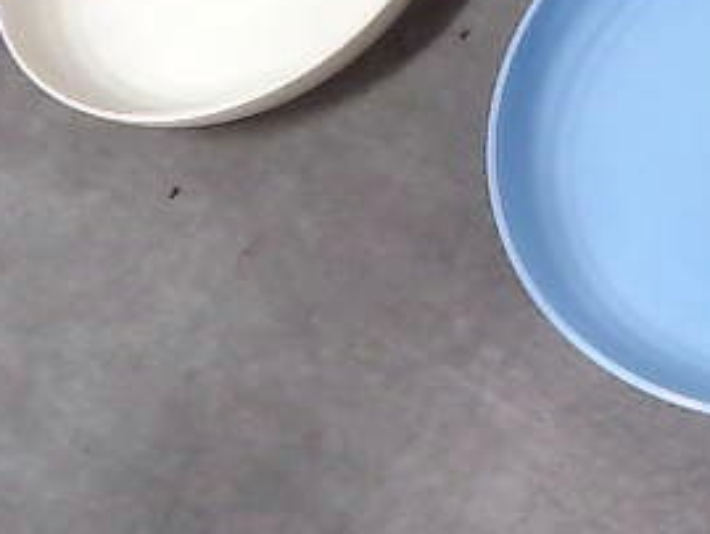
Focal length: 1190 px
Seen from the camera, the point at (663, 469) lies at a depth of 33.9 centimeters.
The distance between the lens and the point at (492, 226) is 39.7 centimeters.
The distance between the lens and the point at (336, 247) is 42.0 centimeters.
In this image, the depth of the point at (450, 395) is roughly 37.9 centimeters.
